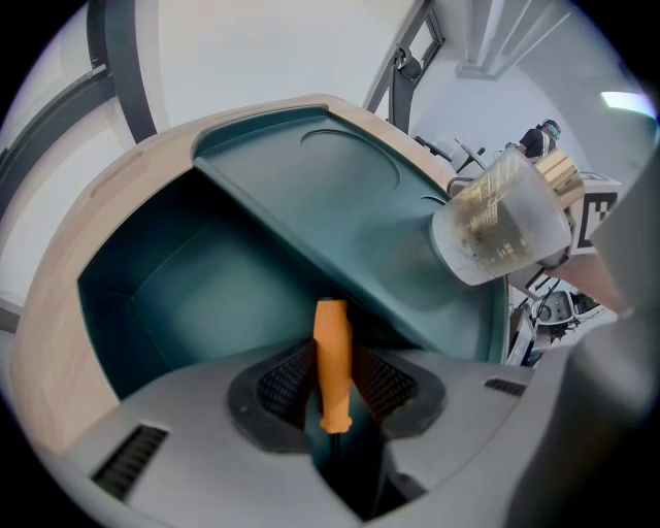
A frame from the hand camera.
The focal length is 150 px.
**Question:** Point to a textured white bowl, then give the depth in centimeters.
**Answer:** I can't see the textured white bowl here.

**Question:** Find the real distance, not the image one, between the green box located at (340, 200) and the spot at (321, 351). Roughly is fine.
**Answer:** ~9cm

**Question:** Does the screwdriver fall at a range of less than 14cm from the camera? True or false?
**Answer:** true

